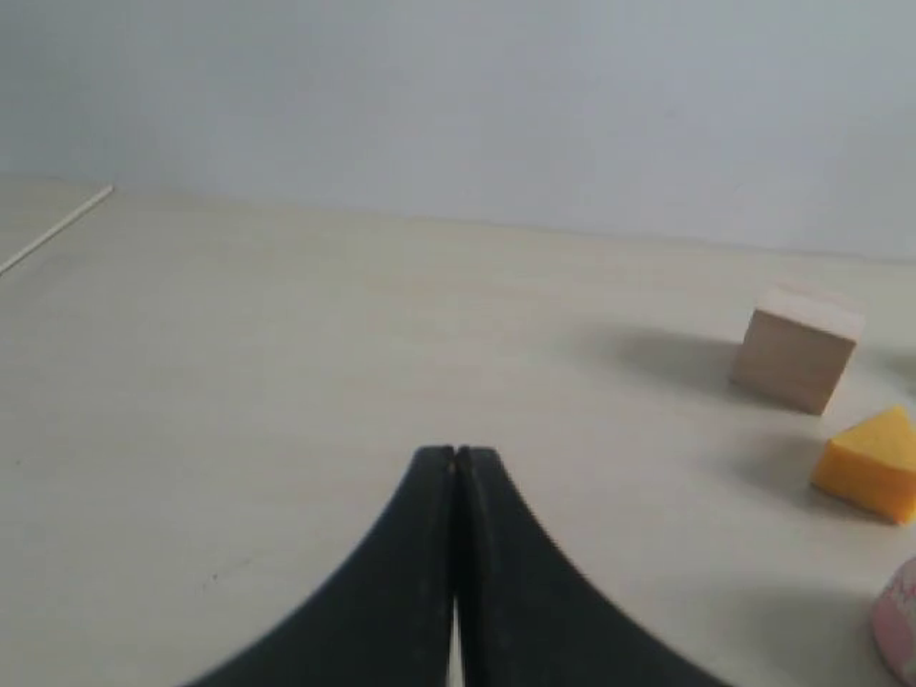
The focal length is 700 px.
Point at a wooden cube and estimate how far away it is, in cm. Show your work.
Pixel: (803, 335)
Edges: (776, 398), (819, 294)
Size in the image = √((819 − 776)² + (398 − 294)²) = 113 px
Physical size ≈ 7.4 cm
Depth = focal length × physical size ÷ size in the image = 700 × 7.4 ÷ 113 = 45.8 cm
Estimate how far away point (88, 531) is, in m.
0.337
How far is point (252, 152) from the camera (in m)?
0.667
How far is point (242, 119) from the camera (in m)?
0.650
